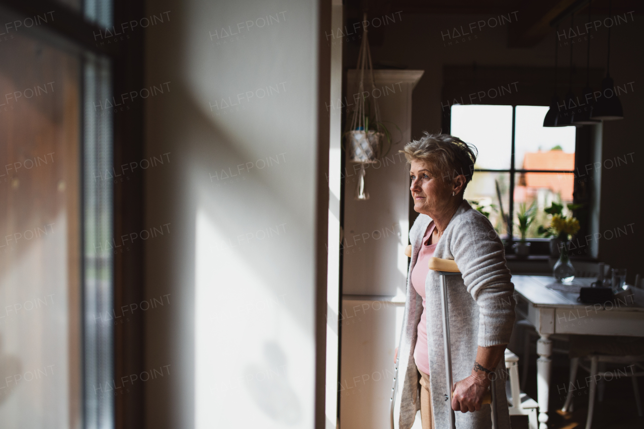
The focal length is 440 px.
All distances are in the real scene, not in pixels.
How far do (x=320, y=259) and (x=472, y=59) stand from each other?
3.72 meters

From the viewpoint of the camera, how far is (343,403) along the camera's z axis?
2500 millimetres

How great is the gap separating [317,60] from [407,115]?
68.9 inches

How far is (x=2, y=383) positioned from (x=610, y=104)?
3.30 meters

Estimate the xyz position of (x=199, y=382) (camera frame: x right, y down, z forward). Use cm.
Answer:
(-26, 35, 92)

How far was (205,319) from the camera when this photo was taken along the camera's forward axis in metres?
0.92

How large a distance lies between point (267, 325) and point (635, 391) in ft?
10.3

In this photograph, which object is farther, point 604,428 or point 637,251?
point 637,251

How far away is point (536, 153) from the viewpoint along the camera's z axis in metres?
4.15

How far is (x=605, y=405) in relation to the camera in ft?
10.2

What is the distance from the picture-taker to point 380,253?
101 inches

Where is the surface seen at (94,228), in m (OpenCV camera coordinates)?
(-0.52, 0.03, 1.02)

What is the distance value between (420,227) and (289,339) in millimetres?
1032

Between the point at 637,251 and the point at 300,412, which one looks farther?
the point at 637,251

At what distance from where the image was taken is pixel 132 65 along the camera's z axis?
0.89m

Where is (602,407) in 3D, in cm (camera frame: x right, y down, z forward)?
(196, 135, 307)

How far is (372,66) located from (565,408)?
263 cm

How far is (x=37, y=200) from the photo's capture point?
93cm

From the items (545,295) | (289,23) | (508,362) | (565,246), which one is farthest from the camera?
(565,246)

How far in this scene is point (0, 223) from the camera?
0.83 metres

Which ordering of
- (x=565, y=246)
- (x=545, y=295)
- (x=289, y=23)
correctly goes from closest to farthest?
(x=289, y=23), (x=545, y=295), (x=565, y=246)

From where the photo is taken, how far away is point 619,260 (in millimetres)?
4031
